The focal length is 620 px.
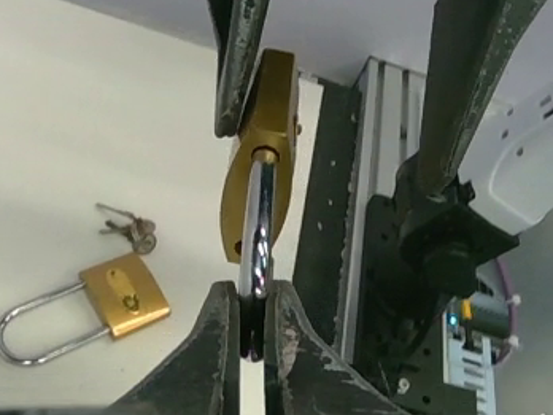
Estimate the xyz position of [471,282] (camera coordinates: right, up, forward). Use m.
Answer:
(0.130, -0.050, 0.418)

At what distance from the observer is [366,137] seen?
2.085 feet

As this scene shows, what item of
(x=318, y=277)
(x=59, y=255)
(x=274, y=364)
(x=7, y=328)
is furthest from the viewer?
(x=318, y=277)

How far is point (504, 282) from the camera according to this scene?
554 mm

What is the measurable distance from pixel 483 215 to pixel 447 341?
6.30 inches

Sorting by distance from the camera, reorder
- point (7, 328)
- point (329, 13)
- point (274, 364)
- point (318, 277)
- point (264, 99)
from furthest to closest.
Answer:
1. point (329, 13)
2. point (318, 277)
3. point (7, 328)
4. point (264, 99)
5. point (274, 364)

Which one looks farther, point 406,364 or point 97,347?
point 406,364

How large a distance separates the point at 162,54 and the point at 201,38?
90mm

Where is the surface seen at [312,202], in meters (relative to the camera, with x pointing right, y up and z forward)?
(0.033, 0.004, 0.580)

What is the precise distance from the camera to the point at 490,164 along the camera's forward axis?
14.77 inches

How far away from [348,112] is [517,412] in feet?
1.126

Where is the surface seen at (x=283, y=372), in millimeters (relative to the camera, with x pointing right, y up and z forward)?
(1, -24, 89)

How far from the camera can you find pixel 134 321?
0.426 meters

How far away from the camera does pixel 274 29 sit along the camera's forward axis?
702 mm

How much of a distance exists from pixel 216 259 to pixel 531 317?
282 millimetres

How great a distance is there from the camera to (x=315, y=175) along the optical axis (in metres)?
0.602

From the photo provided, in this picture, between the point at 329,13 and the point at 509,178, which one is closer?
the point at 509,178

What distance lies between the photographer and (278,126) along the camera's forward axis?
0.485 ft

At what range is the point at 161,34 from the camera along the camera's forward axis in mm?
637

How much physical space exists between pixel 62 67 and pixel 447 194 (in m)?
0.371

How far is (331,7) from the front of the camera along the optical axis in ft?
2.204

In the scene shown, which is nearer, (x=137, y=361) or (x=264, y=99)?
(x=264, y=99)

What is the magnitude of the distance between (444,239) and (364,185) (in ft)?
0.638
